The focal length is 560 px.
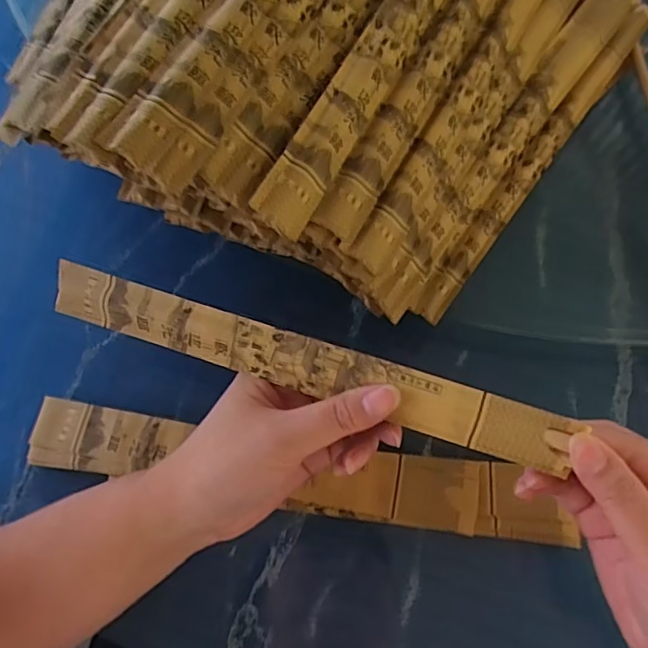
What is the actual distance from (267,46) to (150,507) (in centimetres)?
22.5

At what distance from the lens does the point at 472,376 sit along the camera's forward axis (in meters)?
0.35

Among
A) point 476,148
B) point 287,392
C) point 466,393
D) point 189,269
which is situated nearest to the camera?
point 466,393

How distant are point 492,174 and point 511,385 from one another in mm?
129

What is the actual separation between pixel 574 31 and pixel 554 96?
0.150 feet

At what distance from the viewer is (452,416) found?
241 mm

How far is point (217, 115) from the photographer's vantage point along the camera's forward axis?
0.843 ft

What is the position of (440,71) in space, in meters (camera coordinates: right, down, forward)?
(0.062, -0.135, 0.297)

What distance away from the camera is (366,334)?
358mm

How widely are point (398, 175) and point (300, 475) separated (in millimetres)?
164

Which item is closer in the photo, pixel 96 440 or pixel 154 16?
pixel 154 16

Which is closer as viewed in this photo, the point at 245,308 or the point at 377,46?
the point at 377,46

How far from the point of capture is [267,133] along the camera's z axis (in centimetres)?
26.5

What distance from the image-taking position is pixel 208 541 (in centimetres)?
27.4

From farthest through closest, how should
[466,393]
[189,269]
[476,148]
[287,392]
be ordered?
[189,269] > [476,148] > [287,392] > [466,393]

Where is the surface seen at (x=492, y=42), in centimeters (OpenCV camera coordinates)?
(9.5, -15.8, 31.3)

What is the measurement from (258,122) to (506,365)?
0.21 m

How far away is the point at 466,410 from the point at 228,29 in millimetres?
206

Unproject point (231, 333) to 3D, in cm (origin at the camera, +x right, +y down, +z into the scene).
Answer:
(-4.4, 0.5, 26.5)

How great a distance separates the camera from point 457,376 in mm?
350

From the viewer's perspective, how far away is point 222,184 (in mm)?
255

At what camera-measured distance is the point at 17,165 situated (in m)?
0.40

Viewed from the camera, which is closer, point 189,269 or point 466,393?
point 466,393
